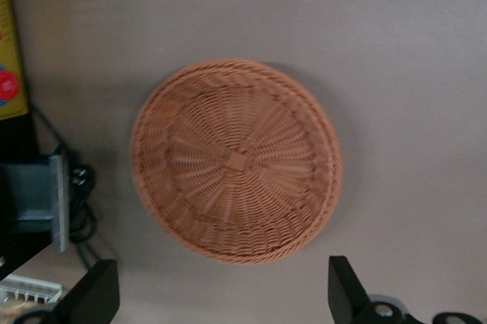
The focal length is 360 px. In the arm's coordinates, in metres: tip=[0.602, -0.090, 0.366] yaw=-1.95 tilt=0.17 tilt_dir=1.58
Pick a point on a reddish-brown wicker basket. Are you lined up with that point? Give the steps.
Reddish-brown wicker basket: pixel (237, 154)
Spot straight below the gripper: (300, 122)
Offset right in the picture: about -0.091 m
Offset up in the picture: about -0.049 m
Picture right, in the arm's axes = (cos(yaw), sin(yaw)) = (cos(-1.95), sin(-1.95)) = (-0.370, -0.929)
Picture up, in the arm's axes = (-sin(yaw), cos(yaw)) = (0.929, -0.370)
Move = offset right * picture right + offset up * picture up = -0.091 * (-0.370, -0.929) + (-0.049) * (0.929, -0.370) = (-0.012, 0.103) m
New position = tip + move = (0.602, -0.090) + (-0.012, 0.103) = (0.590, 0.013) m
Length of the move = sqrt((-0.012)^2 + 0.103^2) = 0.104 m
Lined up (within 0.02 m)? 0.104 >= 0.02, so no
